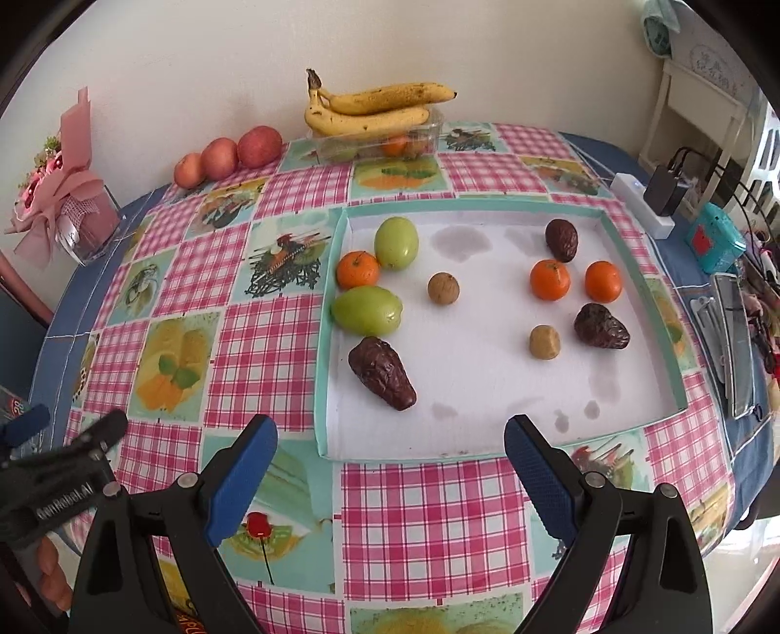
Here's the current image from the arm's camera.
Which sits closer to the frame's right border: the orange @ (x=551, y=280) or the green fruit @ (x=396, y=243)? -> The orange.
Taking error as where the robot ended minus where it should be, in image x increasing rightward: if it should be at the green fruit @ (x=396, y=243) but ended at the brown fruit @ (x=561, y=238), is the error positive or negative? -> Positive.
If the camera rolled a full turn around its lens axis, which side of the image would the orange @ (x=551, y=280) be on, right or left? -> Right.
